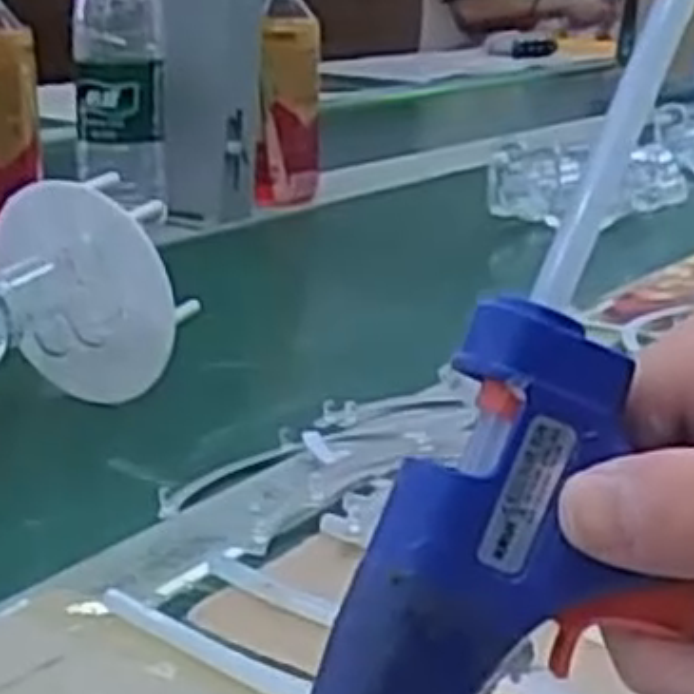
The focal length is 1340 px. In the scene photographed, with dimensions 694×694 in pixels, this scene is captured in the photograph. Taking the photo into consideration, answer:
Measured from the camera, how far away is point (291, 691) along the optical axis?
0.383 meters

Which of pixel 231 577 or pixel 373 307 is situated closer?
pixel 231 577

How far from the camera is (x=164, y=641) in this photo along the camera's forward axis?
1.305 ft

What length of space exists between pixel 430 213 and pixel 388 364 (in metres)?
0.148

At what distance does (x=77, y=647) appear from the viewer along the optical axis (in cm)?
39.5

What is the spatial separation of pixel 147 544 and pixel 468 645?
24.4 centimetres

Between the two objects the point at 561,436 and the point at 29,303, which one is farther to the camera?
the point at 29,303

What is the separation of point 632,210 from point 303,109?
0.277 metres

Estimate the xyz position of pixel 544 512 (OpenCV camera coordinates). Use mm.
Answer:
(36, 30, 247)

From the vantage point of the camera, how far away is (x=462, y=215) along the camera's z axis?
1.279 meters

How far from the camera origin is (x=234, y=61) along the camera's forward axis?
1056mm

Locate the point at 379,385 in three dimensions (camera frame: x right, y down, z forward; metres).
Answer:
(0.030, 0.037, 1.293)

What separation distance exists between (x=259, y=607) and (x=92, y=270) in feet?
0.771

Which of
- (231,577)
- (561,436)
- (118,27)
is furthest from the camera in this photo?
(118,27)

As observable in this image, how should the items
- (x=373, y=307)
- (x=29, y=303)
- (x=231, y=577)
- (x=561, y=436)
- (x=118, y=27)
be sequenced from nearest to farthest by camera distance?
(x=561, y=436) → (x=231, y=577) → (x=29, y=303) → (x=118, y=27) → (x=373, y=307)

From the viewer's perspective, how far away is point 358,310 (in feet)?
4.089

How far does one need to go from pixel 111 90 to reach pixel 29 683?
0.641 meters

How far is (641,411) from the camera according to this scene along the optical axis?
0.261 meters

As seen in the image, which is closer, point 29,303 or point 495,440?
point 495,440

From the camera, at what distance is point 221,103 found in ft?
3.488

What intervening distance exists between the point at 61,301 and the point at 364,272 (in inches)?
25.21

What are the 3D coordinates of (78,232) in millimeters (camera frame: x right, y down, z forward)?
(-121, -52, 606)

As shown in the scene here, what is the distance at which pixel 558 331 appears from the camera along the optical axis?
24.9 cm
